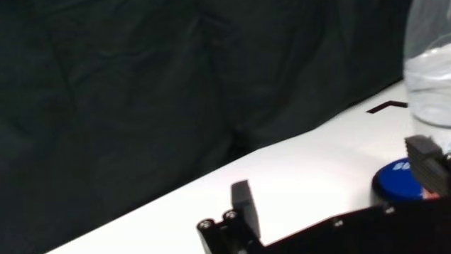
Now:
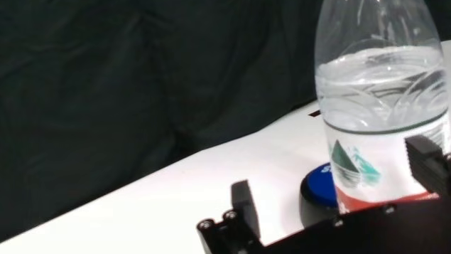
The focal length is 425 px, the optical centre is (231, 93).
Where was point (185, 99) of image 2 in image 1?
[242, 98]
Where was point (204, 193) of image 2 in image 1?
[267, 190]
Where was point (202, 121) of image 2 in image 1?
[259, 119]
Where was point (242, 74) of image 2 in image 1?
[299, 72]
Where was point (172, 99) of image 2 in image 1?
[230, 98]
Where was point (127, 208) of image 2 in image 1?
[192, 204]
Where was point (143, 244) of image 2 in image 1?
hidden
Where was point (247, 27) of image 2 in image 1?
[304, 25]
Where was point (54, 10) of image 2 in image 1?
[122, 14]
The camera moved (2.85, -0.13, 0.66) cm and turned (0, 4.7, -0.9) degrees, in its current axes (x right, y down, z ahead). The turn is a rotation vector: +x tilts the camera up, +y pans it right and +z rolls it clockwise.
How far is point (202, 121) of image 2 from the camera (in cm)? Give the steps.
Same point in image 1: (259, 119)
Lens distortion: small
With the camera's turn undone = (259, 119) rotated by (0, -4.7, 0.9) degrees = (224, 119)
Disparity in x = 224 - 202 = 22 px
Pixels from centre = 224 - 231 = -7 px
Depth = (focal length × move right - pixels from centre × move ahead) / disparity = (425 × 2.85 - (-7) × 0.66) / 22 = (1211.25 - (-4.62)) / 22 = 1215.87 / 22 = 55.3 cm
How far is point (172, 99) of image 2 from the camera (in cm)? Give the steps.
Same point in image 1: (230, 98)
Lens distortion: small
With the camera's turn undone = (230, 98) rotated by (0, -4.7, 0.9) degrees = (195, 98)
Disparity in x = 195 - 172 = 23 px
Pixels from centre = 195 - 231 = -36 px
Depth = (focal length × move right - pixels from centre × move ahead) / disparity = (425 × 2.85 - (-36) × 0.66) / 23 = (1211.25 - (-23.76)) / 23 = 1235.01 / 23 = 53.7 cm
